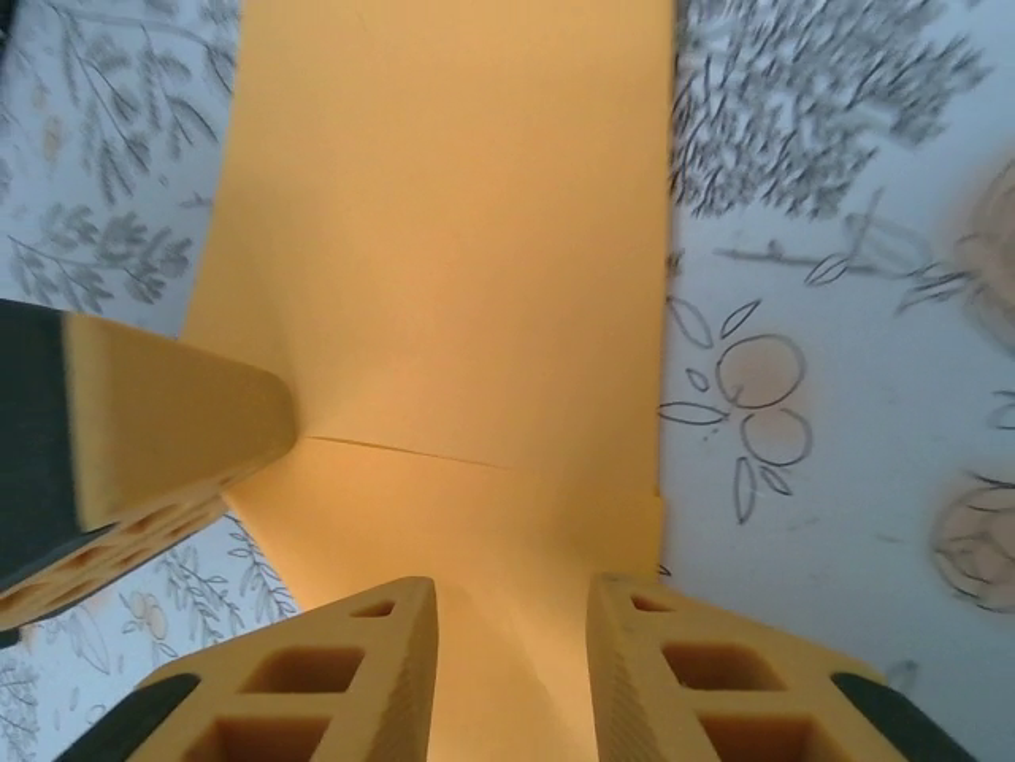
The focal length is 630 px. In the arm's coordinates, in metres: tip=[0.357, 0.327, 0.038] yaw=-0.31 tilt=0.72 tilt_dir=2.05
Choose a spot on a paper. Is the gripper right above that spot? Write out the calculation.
Paper: at (441, 221)
Spot straight below the gripper: (568, 576)
Offset right in the picture: about -0.026 m
Offset up in the picture: about 0.066 m
Picture right, in the arm's axes = (cos(yaw), sin(yaw)) = (cos(-0.31), sin(-0.31)) = (0.952, -0.305)
Picture up, in the arm's axes = (-sin(yaw), cos(yaw)) = (0.305, 0.952)
Move = offset right * picture right + offset up * picture up = -0.026 * (0.952, -0.305) + 0.066 * (0.305, 0.952) = (-0.005, 0.071) m
Goal = tip + move = (0.357, 0.327) + (-0.005, 0.071) = (0.352, 0.398) m
Distance to move = sqrt((-0.005)^2 + 0.071^2) = 0.071 m
Lined up (within 0.02 m)? 0.071 >= 0.02, so no
